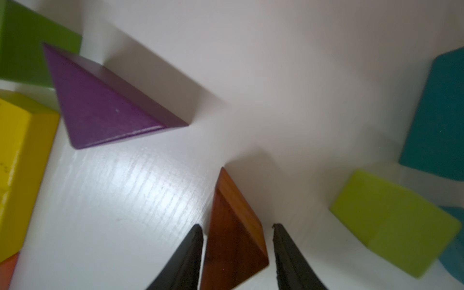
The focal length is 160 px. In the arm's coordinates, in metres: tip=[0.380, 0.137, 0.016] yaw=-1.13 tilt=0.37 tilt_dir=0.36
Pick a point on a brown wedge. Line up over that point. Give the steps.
Brown wedge: at (233, 238)
Going straight down, the gripper lands at: (236, 234)
Error right in the picture ≈ -0.002 m
Error up in the picture ≈ 0.011 m, after correcting for the viewing angle (in raw pixels, the point is below the landing spot)
Picture right, in the arm's axes = (cos(yaw), sin(yaw)) = (cos(-1.13), sin(-1.13)) = (0.427, -0.904)
Picture up, in the arm's axes = (-sin(yaw), cos(yaw)) = (0.904, 0.427)
Move = error right · picture right + error up · picture up = -0.002 · (0.427, -0.904) + 0.011 · (0.904, 0.427) = (0.009, 0.007) m
Target = tip + move = (0.380, 0.137) + (0.009, 0.007) = (0.389, 0.144) m
Length of the move = √(0.009² + 0.007²) = 0.011 m
Lined up to begin with (within 0.02 m)? 0.011 < 0.02, so yes
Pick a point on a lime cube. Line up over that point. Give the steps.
Lime cube: at (394, 225)
Going straight down, the gripper lands at: (236, 234)
Error right in the picture ≈ 0.072 m
Error up in the picture ≈ 0.017 m
Picture right, in the arm's axes = (cos(yaw), sin(yaw)) = (cos(-1.13), sin(-1.13)) = (0.427, -0.904)
Picture up, in the arm's axes = (-sin(yaw), cos(yaw)) = (0.904, 0.427)
Move = error right · picture right + error up · picture up = 0.072 · (0.427, -0.904) + 0.017 · (0.904, 0.427) = (0.046, -0.058) m
Target = tip + move = (0.380, 0.137) + (0.046, -0.058) = (0.426, 0.079) m
Length of the move = √(0.046² + (-0.058)²) = 0.074 m
Lined up to begin with (within 0.02 m)? 0.074 ≥ 0.02, so no
